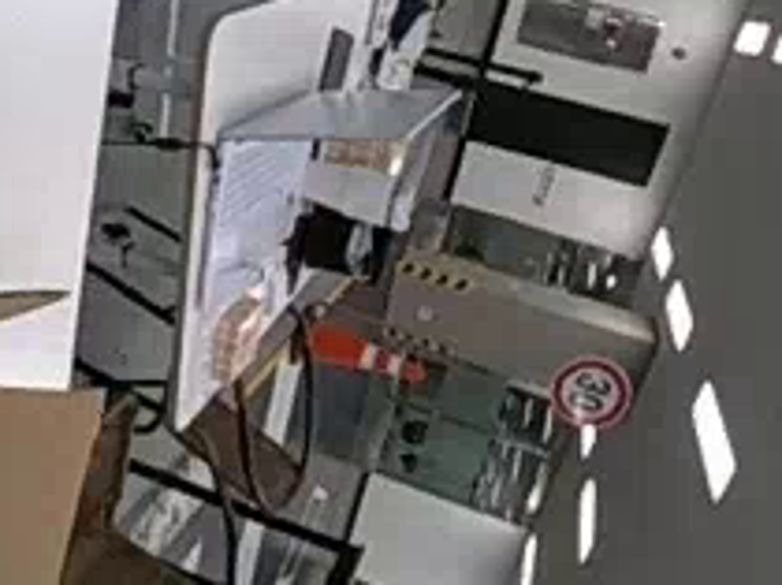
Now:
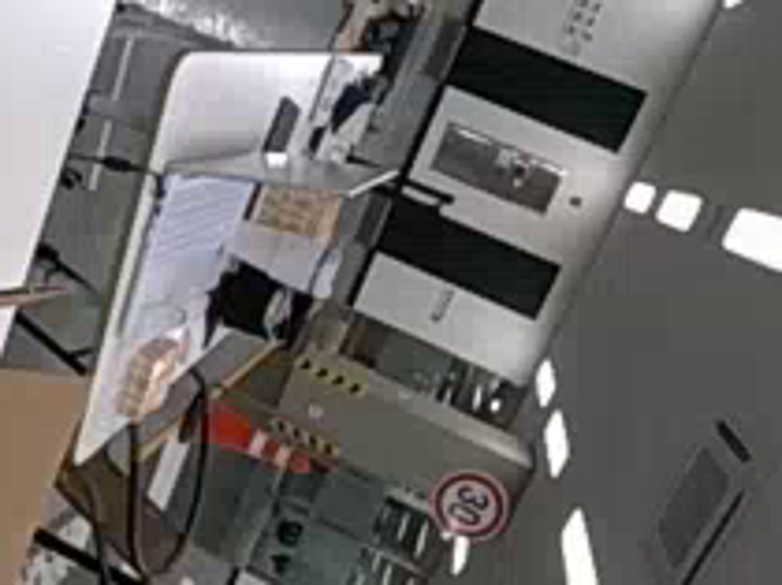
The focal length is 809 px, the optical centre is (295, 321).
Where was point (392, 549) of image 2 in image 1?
[520, 437]
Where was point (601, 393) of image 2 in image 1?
[724, 259]
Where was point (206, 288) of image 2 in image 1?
[281, 239]
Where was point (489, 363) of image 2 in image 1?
[600, 239]
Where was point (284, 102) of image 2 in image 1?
[335, 34]
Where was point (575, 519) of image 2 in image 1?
[705, 394]
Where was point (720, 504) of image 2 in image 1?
out of view
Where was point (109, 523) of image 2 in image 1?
[224, 464]
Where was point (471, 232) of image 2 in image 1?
[566, 105]
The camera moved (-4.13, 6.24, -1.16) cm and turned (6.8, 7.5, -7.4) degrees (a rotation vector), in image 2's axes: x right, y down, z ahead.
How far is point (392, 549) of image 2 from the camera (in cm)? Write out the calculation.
Same point in image 1: (520, 437)
Lens distortion: small
With the camera's turn undone = (520, 437) rotated by (-6.8, -7.5, 7.4) degrees = (391, 554)
Disparity in y = 554 - 549 = 5 px, too small to triangulate
Depth by eye ~ 1039.2 cm
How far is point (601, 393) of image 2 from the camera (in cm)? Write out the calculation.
Same point in image 1: (724, 259)
Lens distortion: small
With the camera's turn undone = (724, 259) rotated by (-6.8, -7.5, 7.4) degrees = (595, 402)
Disparity in y = 402 - 393 = 9 px, too small to triangulate
Depth by eye ~ 677.0 cm
